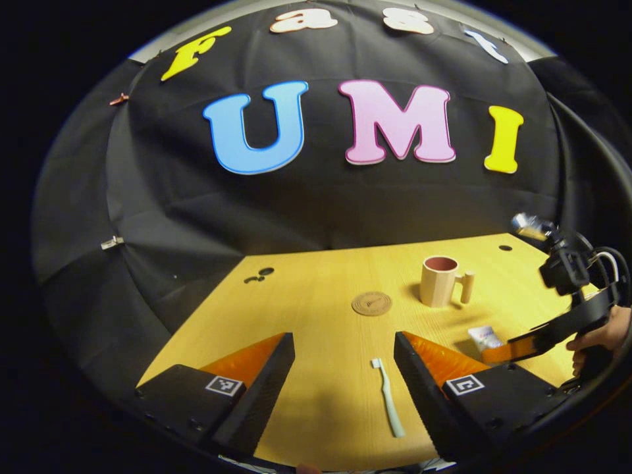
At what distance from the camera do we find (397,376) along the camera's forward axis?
0.248m

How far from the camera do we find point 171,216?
622 millimetres

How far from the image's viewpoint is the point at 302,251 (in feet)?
2.592

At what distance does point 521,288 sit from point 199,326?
33.55 inches

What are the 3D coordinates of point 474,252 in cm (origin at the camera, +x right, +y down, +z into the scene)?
(56.2, 6.1, 59.7)

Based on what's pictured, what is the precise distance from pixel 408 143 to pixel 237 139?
500 mm

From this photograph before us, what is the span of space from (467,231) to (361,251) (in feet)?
1.425

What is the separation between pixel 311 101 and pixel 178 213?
0.593 m

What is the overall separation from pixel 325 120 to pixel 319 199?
27.0 cm

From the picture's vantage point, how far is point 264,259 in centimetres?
77.7

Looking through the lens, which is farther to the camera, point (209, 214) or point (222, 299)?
point (209, 214)

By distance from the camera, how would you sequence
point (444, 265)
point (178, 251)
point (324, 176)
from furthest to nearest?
1. point (178, 251)
2. point (324, 176)
3. point (444, 265)

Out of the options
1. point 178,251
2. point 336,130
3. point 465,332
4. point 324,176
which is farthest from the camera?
point 178,251

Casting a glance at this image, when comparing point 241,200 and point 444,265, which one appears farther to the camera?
point 241,200

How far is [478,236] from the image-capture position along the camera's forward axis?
67.1 centimetres

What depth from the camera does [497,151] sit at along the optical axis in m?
0.481

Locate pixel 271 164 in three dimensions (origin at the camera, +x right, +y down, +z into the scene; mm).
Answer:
(-133, -237, 568)

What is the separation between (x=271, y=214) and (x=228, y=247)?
9.09 inches

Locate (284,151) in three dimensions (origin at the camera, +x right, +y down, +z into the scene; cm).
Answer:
(-9.6, -27.5, 54.9)

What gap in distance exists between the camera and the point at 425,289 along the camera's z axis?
0.410m

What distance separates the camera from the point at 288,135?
0.526 meters

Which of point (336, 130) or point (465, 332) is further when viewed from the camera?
point (336, 130)

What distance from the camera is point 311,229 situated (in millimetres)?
699
